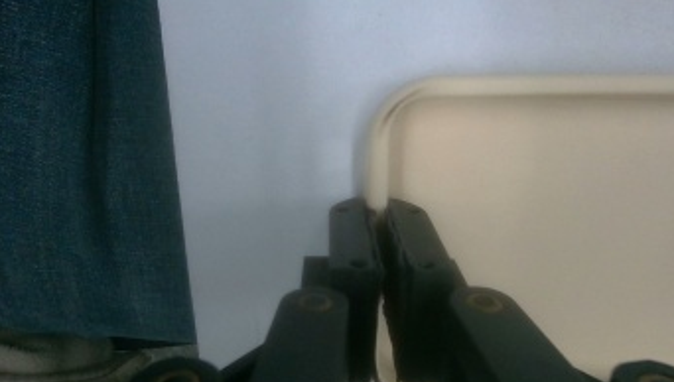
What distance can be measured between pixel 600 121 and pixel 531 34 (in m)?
0.029

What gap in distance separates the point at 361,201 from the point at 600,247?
0.054 metres

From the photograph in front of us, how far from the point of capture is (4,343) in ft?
0.690

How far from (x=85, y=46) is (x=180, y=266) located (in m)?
0.087

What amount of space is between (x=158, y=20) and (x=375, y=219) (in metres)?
0.070

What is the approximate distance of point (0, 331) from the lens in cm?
20.8

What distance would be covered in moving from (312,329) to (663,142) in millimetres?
80

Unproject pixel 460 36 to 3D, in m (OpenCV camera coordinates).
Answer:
(0.029, -0.037, 0.102)

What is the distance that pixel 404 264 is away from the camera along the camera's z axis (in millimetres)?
74

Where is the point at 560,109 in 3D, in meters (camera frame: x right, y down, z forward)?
(0.044, -0.016, 0.085)

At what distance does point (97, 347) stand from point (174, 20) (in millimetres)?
213

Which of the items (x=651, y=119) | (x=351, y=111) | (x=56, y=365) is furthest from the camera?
(x=56, y=365)

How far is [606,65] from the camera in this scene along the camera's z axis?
103 mm

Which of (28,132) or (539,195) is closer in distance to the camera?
(539,195)

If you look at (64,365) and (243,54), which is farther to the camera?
(64,365)

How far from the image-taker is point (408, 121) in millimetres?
90

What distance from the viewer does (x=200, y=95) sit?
0.106m

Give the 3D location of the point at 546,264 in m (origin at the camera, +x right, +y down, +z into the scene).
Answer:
(0.047, 0.016, 0.095)

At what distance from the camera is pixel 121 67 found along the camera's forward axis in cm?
15.5

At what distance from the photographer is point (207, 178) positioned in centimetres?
11.0

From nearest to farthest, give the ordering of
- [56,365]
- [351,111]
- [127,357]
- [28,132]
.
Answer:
[351,111] → [28,132] → [56,365] → [127,357]

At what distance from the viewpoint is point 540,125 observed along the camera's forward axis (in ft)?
0.283

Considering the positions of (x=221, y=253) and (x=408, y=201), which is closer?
(x=408, y=201)
